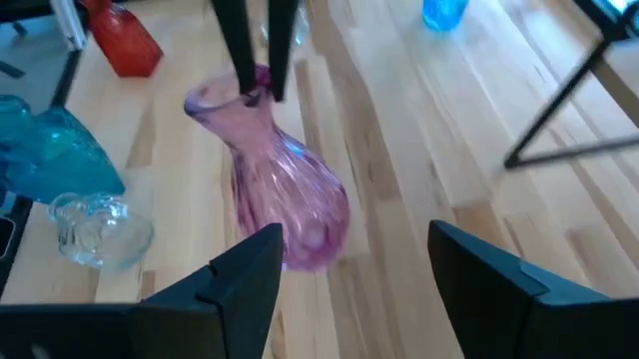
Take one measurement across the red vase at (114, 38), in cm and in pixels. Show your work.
True size ≈ 6.0 cm
Edge pixels: (101, 48), (140, 22)
Size in the image = √((140 - 101)² + (48 - 22)²) = 47 px
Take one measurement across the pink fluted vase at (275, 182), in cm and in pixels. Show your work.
True size ≈ 10.5 cm
Edge pixels: (211, 80), (327, 263)
Size in the image = √((327 - 211)² + (263 - 80)²) = 217 px
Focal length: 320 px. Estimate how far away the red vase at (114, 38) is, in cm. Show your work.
Depth = focal length · true size / size in the image = 320 · 6.0 / 47 = 40.9 cm
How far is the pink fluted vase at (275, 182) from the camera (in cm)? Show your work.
Depth = focal length · true size / size in the image = 320 · 10.5 / 217 = 15.5 cm
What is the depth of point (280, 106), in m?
0.404
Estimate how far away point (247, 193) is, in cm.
14.8
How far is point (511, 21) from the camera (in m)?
0.448
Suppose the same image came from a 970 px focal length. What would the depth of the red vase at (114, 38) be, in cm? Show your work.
Depth = focal length · true size / size in the image = 970 · 6.0 / 47 = 123.8 cm
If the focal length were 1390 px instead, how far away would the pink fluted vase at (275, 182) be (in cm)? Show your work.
Depth = focal length · true size / size in the image = 1390 · 10.5 / 217 = 67.3 cm
